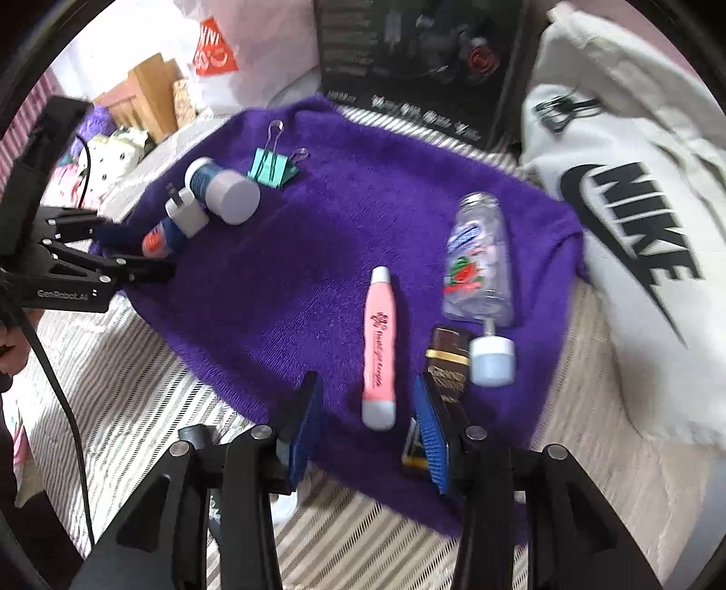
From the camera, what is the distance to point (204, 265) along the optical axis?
177 mm

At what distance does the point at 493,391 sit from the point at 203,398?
16.8 cm

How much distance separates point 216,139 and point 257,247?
0.153 metres

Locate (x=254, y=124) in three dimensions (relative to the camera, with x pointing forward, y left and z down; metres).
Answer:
(0.221, 0.117, -0.187)

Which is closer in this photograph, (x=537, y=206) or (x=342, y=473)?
(x=342, y=473)

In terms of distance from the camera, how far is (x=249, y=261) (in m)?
0.176

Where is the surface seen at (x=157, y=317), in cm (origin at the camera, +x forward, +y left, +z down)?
(12.7, 12.2, 0.5)

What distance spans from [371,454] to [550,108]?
274 mm

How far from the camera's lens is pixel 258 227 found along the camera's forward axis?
0.617 ft

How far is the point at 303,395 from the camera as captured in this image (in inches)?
3.81

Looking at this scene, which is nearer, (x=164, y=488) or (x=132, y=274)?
(x=164, y=488)

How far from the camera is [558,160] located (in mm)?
155

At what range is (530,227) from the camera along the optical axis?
16.6 cm

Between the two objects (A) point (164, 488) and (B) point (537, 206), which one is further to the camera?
(B) point (537, 206)

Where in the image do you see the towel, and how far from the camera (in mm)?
(318, 272), 171 mm

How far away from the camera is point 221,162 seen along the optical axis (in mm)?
223

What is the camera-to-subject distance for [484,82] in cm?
16.9

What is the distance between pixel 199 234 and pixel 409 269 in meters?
0.166
